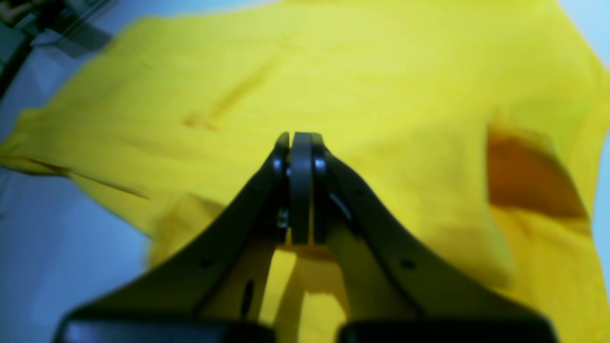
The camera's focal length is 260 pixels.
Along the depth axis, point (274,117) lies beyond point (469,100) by 51 millimetres.
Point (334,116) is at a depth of 230 millimetres.
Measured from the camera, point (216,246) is 63 millimetres away.
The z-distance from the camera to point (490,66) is 207 millimetres.
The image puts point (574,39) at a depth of 193 millimetres.
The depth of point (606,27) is 191 millimetres.
